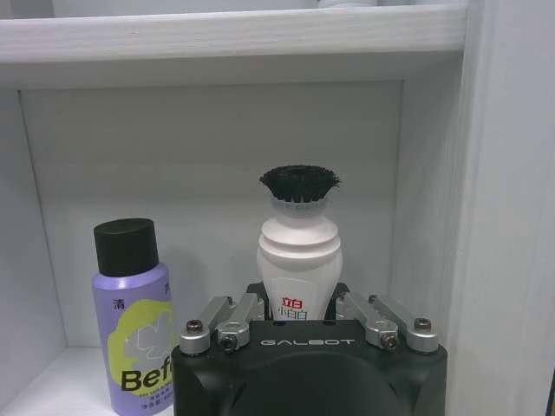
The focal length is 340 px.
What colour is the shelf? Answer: White
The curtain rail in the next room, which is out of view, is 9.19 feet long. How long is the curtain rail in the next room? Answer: The curtain rail is 9.19 feet long.
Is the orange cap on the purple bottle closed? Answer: The cap on the purple bottle is black, not orange, and it appears to be closed.
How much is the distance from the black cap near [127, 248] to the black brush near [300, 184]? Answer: about 4.3 inches
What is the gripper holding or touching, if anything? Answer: A white bottle with a dark brush on top is between the gripper's jaws, though it isn't clear whether they are touching it.
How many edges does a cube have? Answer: A cube has 12 edges.
